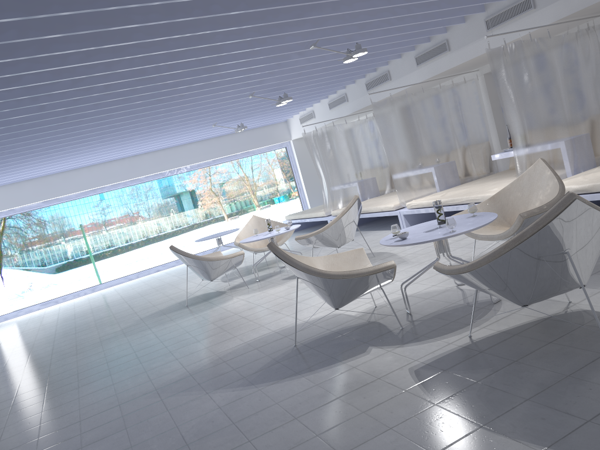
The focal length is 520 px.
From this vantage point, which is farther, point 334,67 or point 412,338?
point 334,67

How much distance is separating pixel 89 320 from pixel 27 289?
5240mm

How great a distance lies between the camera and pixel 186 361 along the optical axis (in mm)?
4006

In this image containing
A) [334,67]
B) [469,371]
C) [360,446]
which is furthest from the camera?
[334,67]

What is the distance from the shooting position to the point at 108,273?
12.1 meters

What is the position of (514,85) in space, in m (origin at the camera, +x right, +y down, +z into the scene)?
(2.18, -1.42, 5.27)

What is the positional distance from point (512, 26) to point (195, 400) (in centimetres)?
538

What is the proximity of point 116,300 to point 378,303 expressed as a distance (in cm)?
555

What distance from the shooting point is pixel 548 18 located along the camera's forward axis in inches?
220

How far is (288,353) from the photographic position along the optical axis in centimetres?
356

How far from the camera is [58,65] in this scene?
13.3 ft

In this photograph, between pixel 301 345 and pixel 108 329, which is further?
pixel 108 329

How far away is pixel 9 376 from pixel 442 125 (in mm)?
6301

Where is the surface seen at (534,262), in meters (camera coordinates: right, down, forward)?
(1.10, 0.18, 2.45)

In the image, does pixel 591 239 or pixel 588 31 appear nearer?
pixel 591 239

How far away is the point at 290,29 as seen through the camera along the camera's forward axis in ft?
15.9

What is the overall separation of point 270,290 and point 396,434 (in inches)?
147

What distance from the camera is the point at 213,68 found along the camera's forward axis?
562 cm

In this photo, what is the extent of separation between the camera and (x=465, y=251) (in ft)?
16.8

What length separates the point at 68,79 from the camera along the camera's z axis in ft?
14.5

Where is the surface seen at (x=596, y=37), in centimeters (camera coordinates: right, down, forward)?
(326, -206, 571)

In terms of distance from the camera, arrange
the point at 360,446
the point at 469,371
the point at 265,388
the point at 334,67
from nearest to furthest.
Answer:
the point at 360,446, the point at 469,371, the point at 265,388, the point at 334,67

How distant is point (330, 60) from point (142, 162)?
557cm
